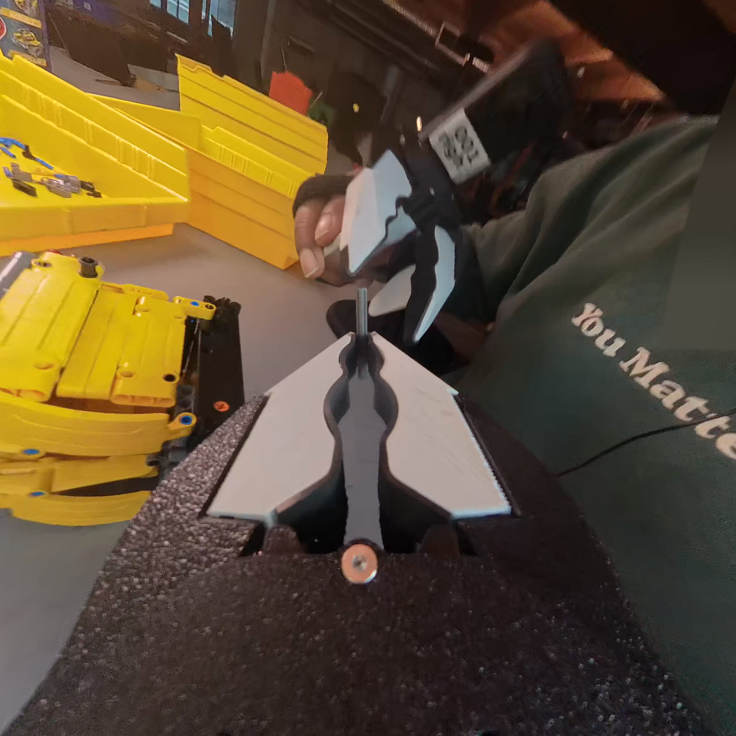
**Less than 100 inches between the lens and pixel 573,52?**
No

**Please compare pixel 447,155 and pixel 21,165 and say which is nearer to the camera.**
pixel 447,155

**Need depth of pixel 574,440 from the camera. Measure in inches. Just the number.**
7.7

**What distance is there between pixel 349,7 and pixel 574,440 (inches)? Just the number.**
226.6

